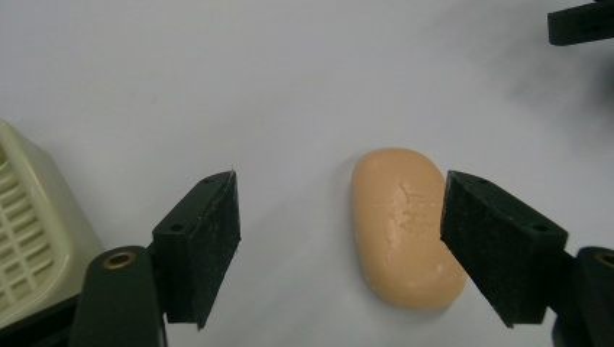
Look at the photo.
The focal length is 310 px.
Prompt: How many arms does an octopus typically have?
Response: Eight

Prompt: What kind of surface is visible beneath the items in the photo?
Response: A plain, pale flat surface

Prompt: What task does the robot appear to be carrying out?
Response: The gripper appears to be about to pick up a rounded orange object.

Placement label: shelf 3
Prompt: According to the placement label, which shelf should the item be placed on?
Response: Shelf 3

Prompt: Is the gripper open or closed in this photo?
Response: Open

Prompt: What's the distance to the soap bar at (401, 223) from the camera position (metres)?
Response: 0.157 m

